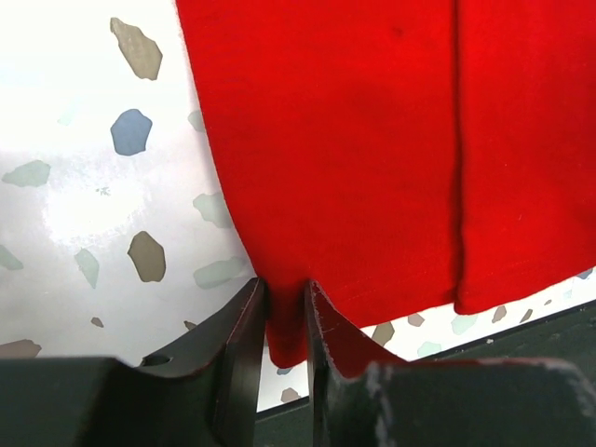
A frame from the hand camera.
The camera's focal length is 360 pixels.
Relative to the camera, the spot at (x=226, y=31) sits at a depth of 11.5 cm.
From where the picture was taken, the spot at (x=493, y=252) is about 16.9 cm away.
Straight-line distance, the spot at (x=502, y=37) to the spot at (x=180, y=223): 14.4 cm.
